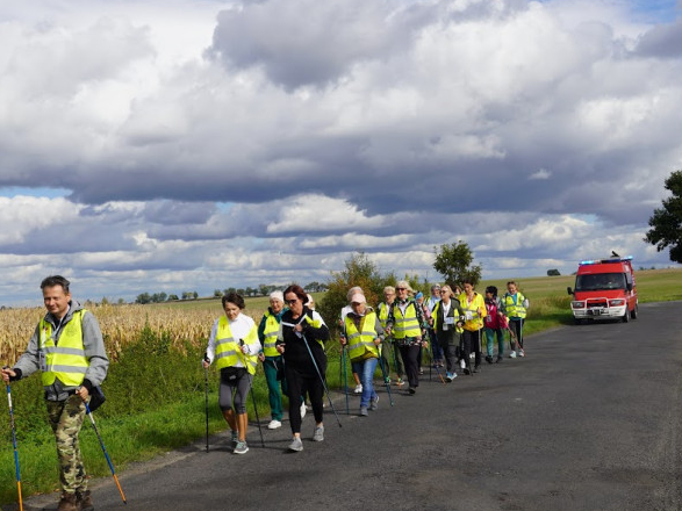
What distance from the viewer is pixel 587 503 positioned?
7992 mm

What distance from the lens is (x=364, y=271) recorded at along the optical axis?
34.6 metres

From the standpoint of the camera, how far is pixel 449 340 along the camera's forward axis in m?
18.8

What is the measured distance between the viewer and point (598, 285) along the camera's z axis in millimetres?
38261

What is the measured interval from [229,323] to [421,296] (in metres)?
8.98

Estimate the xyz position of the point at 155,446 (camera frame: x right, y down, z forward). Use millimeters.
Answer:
(-2451, 2523, 11668)

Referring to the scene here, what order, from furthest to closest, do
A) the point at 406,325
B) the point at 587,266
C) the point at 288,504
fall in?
the point at 587,266 → the point at 406,325 → the point at 288,504

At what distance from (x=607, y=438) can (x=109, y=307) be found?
22643 millimetres

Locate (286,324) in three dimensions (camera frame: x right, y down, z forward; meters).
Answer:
(-0.71, 0.90, 11.60)

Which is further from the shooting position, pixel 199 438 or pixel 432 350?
pixel 432 350

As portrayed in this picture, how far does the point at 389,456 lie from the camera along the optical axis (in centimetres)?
1029

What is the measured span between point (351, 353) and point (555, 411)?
3210 millimetres

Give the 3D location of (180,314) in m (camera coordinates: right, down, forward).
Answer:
(-5.28, 1.94, 29.20)

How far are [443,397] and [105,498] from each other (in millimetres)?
8256

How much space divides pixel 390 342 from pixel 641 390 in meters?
5.59

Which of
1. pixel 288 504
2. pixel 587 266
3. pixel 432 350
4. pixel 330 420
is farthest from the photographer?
pixel 587 266

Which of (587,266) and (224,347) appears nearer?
(224,347)

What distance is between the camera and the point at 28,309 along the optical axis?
2688 centimetres

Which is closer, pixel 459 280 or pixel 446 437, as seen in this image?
pixel 446 437

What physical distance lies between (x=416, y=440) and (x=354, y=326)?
320cm

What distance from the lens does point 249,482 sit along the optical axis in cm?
919

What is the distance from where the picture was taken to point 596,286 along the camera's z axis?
38254mm

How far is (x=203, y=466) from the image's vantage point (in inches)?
404
